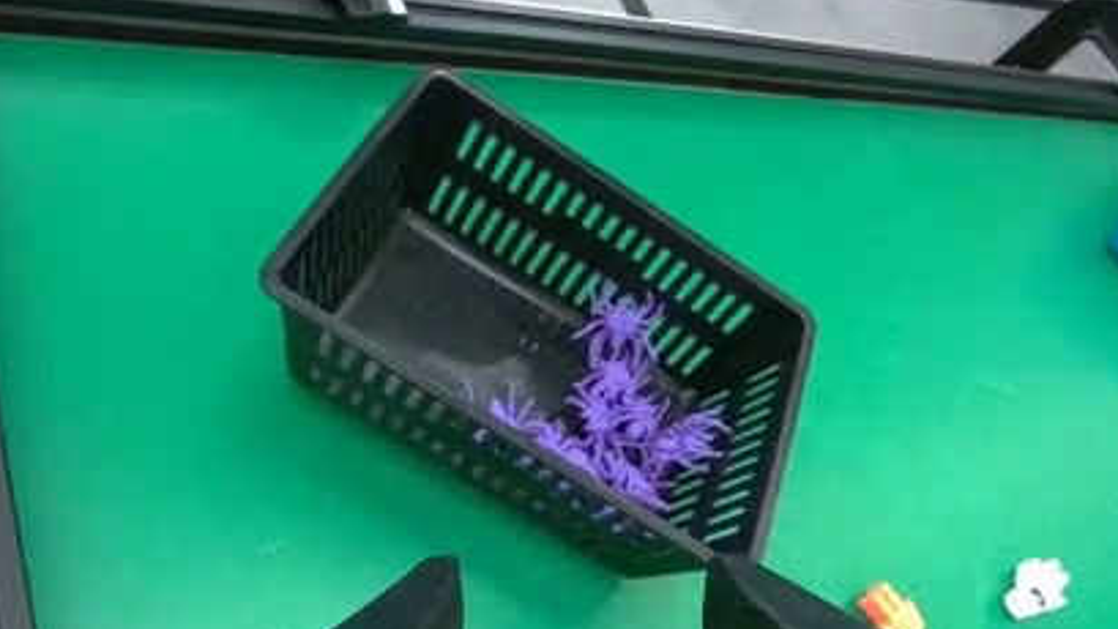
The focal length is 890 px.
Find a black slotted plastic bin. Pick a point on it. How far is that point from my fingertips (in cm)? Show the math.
Where the fingertips would meet: pixel (585, 603), depth ≈ 11.0 cm
Black slotted plastic bin: pixel (362, 258), depth ≈ 28.7 cm
Forward = object depth - fingertip depth = 28.7 - 11.0 = 17.7 cm
Right of the fingertips ≈ -5.6 cm
Down from the fingertips ≈ -8.1 cm
Straight-line distance = sqrt(forward^2 + right^2 + down^2) = sqrt(17.7^2 + (-5.6)^2 + (-8.1)^2) = 20.3 cm
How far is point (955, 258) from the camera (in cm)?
46.8
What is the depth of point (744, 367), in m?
0.307
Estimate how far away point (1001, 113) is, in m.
0.577
